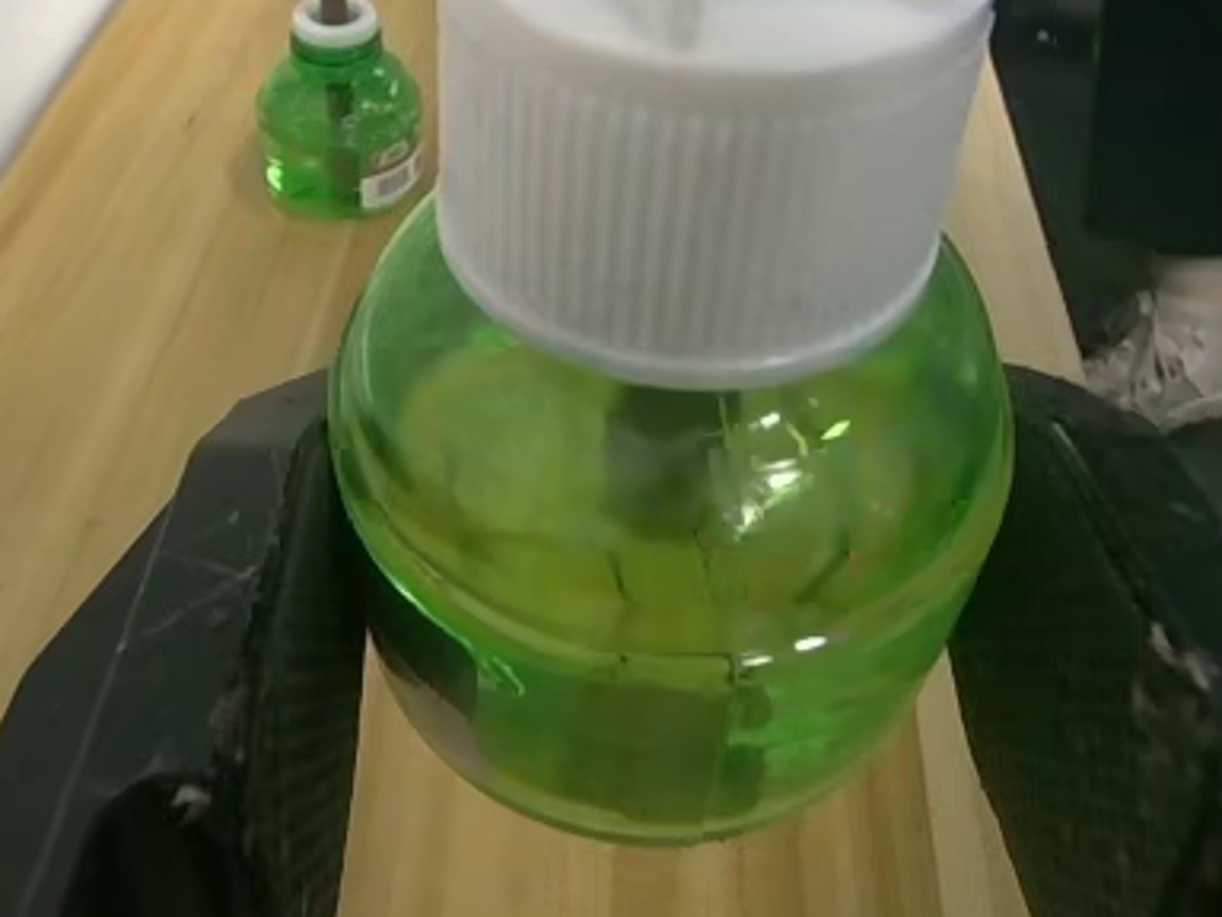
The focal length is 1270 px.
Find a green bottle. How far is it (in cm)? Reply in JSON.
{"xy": [673, 552], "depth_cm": 6.5}
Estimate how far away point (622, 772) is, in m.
0.074
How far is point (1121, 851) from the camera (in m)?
0.065
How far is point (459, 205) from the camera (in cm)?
6.5
